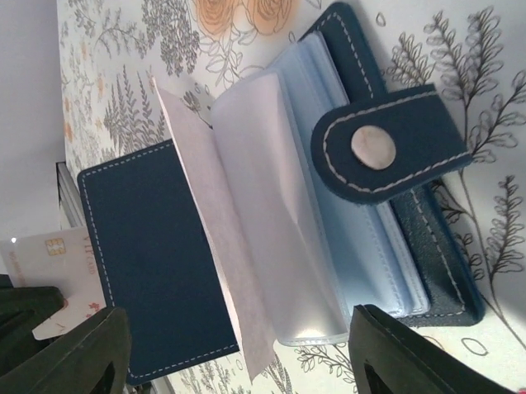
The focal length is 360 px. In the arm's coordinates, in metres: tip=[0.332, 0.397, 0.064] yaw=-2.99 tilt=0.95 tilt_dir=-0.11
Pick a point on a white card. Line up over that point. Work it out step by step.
White card: at (54, 262)
Spot straight below the gripper: (319, 293)
Gap right in the picture ≈ -0.142 m
Gap up in the picture ≈ -0.023 m, ignoring height (the point only appears above the landing spot because of the viewpoint)
Picture right, in the arm's axes = (cos(yaw), sin(yaw)) = (cos(-2.99), sin(-2.99)) = (-0.989, -0.151)
Picture up, in the arm's axes = (-sin(yaw), cos(yaw)) = (0.151, -0.989)
Move = gap right × picture right + gap up × picture up = -0.142 × (-0.989, -0.151) + (-0.023) × (0.151, -0.989) = (0.137, 0.044) m
Target = tip + move = (0.332, 0.397) + (0.137, 0.044) = (0.469, 0.441) m
Distance to move = √(0.137² + 0.044²) = 0.144 m
Lined up to begin with (within 0.02 m)? 0.144 ≥ 0.02, so no
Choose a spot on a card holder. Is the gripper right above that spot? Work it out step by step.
Card holder: at (149, 245)
Spot straight below the gripper: (319, 293)
Gap right in the picture ≈ -0.081 m
Gap up in the picture ≈ -0.002 m
Picture right, in the arm's axes = (cos(yaw), sin(yaw)) = (cos(-2.99), sin(-2.99)) = (-0.989, -0.151)
Picture up, in the arm's axes = (-sin(yaw), cos(yaw)) = (0.151, -0.989)
Move = gap right × picture right + gap up × picture up = -0.081 × (-0.989, -0.151) + (-0.002) × (0.151, -0.989) = (0.080, 0.014) m
Target = tip + move = (0.332, 0.397) + (0.080, 0.014) = (0.412, 0.411) m
Distance to move = √(0.080² + 0.014²) = 0.081 m
Lined up (within 0.02 m)? 0.081 ≥ 0.02, so no
